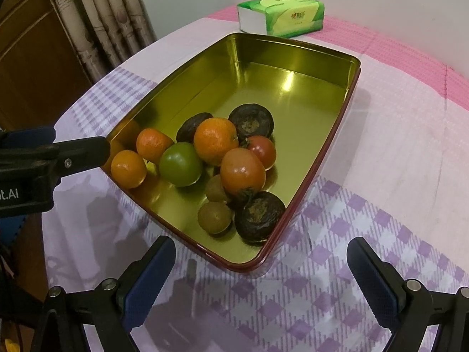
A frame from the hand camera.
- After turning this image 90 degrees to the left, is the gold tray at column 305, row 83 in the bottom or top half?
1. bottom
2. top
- 2.
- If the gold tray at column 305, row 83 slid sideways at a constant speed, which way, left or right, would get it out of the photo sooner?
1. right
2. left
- 1.
